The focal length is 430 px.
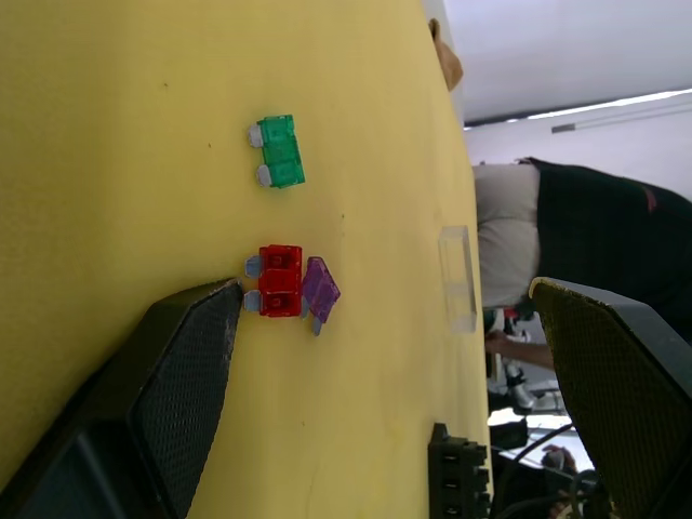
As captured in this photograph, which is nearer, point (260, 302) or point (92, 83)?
point (92, 83)

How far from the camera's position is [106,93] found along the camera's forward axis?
0.08 meters

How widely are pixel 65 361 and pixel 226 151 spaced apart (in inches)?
2.46

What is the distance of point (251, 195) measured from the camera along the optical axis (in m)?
0.12

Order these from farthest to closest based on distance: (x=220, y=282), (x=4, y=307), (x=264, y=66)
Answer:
1. (x=264, y=66)
2. (x=220, y=282)
3. (x=4, y=307)

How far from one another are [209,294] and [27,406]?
0.103 ft

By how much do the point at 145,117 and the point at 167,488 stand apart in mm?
68

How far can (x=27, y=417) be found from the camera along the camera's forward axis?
0.06 meters

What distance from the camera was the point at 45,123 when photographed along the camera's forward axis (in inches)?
2.63

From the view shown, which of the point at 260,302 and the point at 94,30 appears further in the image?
the point at 260,302

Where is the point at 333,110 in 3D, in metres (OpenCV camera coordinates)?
(-0.005, -0.062, 0.179)

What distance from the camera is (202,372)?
74 mm

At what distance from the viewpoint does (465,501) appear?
0.866 feet

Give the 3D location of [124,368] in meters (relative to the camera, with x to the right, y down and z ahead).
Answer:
(-0.032, 0.016, 0.061)

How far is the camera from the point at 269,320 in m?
0.12

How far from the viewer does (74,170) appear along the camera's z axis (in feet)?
0.23

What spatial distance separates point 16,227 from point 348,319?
125mm

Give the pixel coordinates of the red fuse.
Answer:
[280,280]
